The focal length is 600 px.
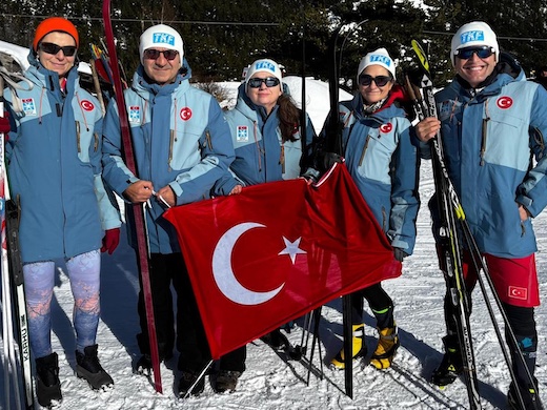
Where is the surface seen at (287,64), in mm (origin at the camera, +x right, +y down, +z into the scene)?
(704, -6982, 29730)

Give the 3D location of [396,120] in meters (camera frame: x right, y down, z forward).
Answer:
(0.69, -0.48, 3.40)

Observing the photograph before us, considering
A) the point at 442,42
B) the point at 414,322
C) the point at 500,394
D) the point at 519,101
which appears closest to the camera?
the point at 519,101

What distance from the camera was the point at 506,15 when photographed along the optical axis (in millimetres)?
48989

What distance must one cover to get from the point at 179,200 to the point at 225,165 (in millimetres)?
360

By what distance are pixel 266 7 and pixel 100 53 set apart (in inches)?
1731

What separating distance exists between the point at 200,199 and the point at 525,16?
52159 mm

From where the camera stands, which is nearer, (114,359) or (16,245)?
(16,245)

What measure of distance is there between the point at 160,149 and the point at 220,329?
1103 mm

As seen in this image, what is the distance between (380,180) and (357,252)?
0.45 m

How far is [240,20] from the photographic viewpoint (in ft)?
146

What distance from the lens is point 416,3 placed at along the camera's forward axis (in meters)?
27.1

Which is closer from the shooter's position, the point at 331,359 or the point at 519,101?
the point at 519,101

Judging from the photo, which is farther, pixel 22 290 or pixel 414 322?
pixel 414 322

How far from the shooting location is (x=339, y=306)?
5.03 meters

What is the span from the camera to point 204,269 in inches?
137

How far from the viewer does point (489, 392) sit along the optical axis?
11.6 feet

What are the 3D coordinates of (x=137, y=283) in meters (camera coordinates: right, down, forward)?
(-1.31, 0.75, 5.73)

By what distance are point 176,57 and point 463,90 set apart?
1619 millimetres

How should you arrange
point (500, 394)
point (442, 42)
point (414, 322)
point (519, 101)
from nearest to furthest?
point (519, 101) → point (500, 394) → point (414, 322) → point (442, 42)

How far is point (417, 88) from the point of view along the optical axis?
3.40 meters

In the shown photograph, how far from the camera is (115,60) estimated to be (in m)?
3.34

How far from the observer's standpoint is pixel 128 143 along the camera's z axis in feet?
11.1
